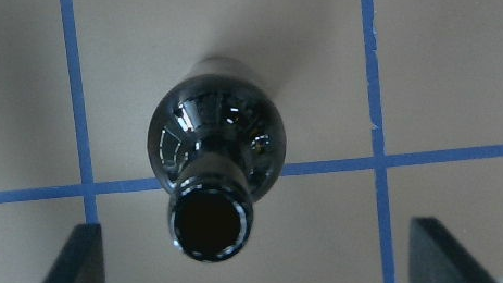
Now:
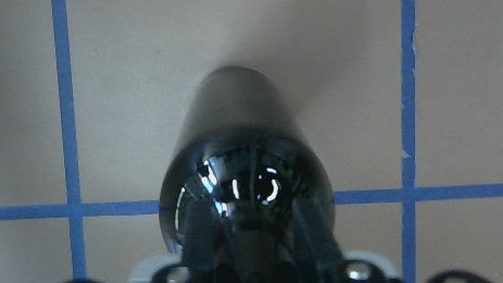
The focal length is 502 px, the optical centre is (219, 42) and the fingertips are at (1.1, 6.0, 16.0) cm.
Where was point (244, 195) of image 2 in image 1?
[211, 123]
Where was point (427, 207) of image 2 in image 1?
[397, 172]
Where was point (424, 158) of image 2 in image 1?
[390, 128]
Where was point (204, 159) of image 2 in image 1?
[179, 104]
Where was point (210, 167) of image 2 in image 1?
[183, 108]
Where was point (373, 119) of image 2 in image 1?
[343, 96]
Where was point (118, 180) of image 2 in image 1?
[125, 160]
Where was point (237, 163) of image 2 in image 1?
[206, 103]
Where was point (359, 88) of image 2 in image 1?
[328, 70]
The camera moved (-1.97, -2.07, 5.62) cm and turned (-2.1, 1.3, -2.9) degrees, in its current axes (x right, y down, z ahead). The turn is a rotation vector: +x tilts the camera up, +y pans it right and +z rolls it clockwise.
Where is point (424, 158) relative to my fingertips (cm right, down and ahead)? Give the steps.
Match in image 1: (390, 128)
Lens distortion: small
With the camera's turn undone = (390, 128) rotated by (2.1, -1.3, 2.9) degrees = (372, 117)
Disparity in x = 372 − 424 = -52 px
Pixels from centre = 372 − 219 = 153 px
Depth = (focal length × move right − pixels from centre × move ahead) ÷ disparity = (502 × (-1.97) − 153 × 5.62) ÷ (-52) = (-988.94 − 859.86) ÷ (-52) = -1848.8 ÷ (-52) = 35.6 cm
Right of the camera = (x − centre x) × depth ÷ focal length = (424 − 219) × 35.6 ÷ 502 = 14.5 cm
Down from the camera = (y − centre y) × depth ÷ focal length = (158 − 42) × 35.6 ÷ 502 = 8.2 cm
Offset = (right, down, depth) − fingertips = (14.5, 8.2, 35.6) − (1.1, 6.0, 16.0) = (13.4, 2.2, 19.6) cm
If I closed now, would that point be between the fingertips? no
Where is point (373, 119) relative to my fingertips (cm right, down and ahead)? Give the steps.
Match in image 1: (343, 96)
Lens distortion: small
With the camera's turn undone = (343, 96) rotated by (2.1, -1.3, 2.9) degrees = (328, 83)
Disparity in x = 328 − 373 = -45 px
Pixels from centre = 328 − 219 = 109 px
Depth = (focal length × move right − pixels from centre × move ahead) ÷ disparity = (502 × (-1.97) − 109 × 5.62) ÷ (-45) = (-988.94 − 612.58) ÷ (-45) = -1601.52 ÷ (-45) = 35.6 cm
Right of the camera = (x − centre x) × depth ÷ focal length = (373 − 219) × 35.6 ÷ 502 = 10.9 cm
Down from the camera = (y − centre y) × depth ÷ focal length = (119 − 42) × 35.6 ÷ 502 = 5.5 cm
Offset = (right, down, depth) − fingertips = (10.9, 5.5, 35.6) − (1.1, 6.0, 16.0) = (9.8, -0.5, 19.6) cm
If I closed now, would that point be between the fingertips? no
